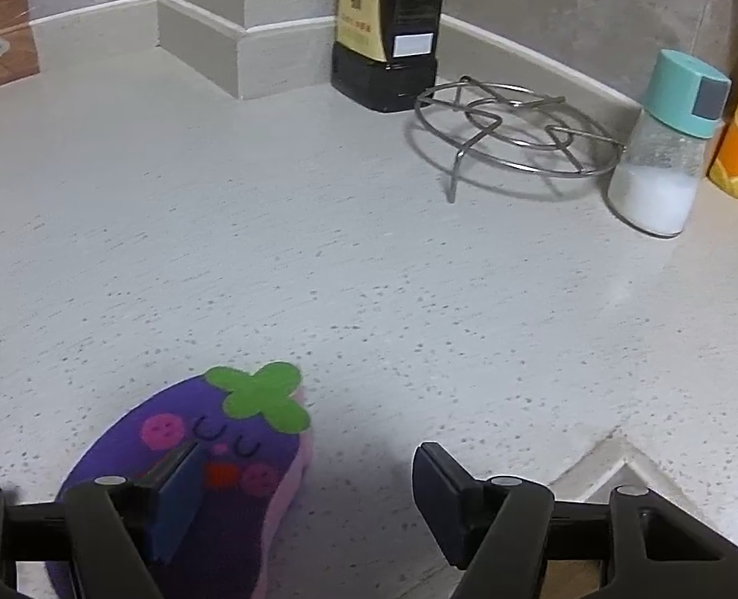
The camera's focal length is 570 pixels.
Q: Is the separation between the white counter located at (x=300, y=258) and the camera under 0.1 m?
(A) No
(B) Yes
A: (A)
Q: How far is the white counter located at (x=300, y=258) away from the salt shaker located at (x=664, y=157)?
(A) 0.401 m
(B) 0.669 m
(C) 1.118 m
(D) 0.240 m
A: (D)
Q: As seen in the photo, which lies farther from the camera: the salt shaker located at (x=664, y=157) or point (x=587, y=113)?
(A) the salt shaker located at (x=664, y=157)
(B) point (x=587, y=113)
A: (B)
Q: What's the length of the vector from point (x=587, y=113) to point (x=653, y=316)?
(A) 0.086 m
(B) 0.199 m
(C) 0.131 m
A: (B)
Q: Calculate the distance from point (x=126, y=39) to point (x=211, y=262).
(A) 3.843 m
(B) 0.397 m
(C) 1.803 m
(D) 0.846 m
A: (B)
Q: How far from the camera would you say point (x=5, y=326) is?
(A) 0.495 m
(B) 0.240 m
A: (B)
